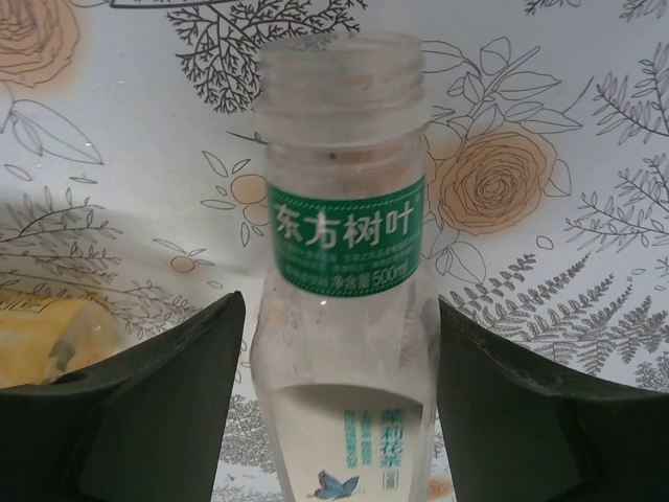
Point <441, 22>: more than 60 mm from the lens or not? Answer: Yes.
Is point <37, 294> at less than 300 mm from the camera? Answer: Yes.
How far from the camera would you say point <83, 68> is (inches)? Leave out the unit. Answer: 4.3
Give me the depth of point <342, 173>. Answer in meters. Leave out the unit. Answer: 0.094
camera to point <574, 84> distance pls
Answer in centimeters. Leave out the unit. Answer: 11.8
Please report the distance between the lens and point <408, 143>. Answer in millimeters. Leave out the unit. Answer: 103
